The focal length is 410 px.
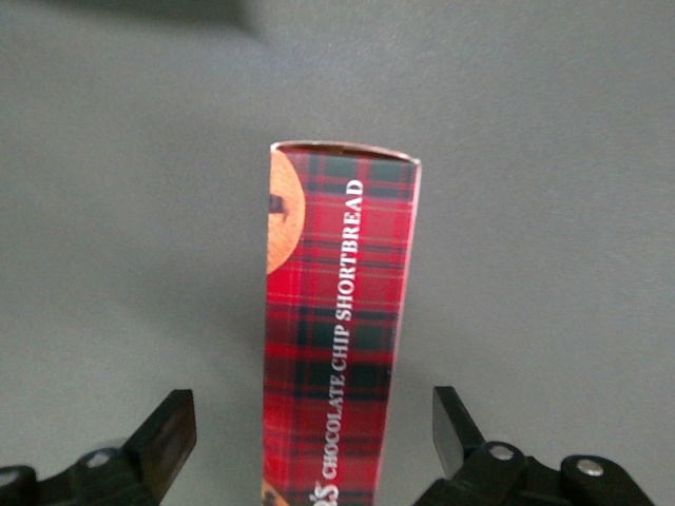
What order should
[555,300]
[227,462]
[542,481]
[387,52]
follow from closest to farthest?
[542,481] → [387,52] → [555,300] → [227,462]

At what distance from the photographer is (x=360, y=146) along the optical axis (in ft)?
0.622

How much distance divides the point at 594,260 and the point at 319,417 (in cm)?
15.8

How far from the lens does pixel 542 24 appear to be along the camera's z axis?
0.584 feet

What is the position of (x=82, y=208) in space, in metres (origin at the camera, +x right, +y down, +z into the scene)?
(-0.124, -0.024, 0.196)

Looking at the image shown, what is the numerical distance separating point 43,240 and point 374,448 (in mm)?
184

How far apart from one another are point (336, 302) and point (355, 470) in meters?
0.060

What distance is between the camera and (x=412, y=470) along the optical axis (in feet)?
0.749

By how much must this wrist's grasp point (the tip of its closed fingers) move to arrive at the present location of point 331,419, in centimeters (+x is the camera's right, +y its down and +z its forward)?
(0.9, 0.0, -3.1)

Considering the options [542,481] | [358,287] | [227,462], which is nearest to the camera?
[542,481]

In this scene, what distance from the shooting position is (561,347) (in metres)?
0.212

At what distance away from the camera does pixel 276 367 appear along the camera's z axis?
13.0 centimetres

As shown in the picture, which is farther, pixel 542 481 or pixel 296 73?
pixel 296 73

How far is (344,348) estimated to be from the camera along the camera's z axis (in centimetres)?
12.7

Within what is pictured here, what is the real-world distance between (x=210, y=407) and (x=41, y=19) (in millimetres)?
198

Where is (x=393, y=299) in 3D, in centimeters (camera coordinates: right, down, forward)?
(1.6, 1.2, 12.3)

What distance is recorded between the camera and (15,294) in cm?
20.5

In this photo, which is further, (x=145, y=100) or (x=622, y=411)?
(x=622, y=411)

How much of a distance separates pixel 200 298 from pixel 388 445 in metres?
0.129

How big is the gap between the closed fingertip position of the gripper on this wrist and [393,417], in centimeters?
7.8

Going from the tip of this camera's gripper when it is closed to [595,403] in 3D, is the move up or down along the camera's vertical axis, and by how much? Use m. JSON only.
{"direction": "down", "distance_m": 0.026}

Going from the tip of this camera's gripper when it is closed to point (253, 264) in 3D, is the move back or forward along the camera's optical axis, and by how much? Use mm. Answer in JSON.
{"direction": "forward", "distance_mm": 39}

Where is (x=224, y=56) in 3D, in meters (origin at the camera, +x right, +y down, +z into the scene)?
(-0.052, -0.090, 0.181)

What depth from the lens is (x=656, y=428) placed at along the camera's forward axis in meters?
0.222

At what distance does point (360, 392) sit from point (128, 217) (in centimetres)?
14.2

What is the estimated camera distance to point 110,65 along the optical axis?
182 mm
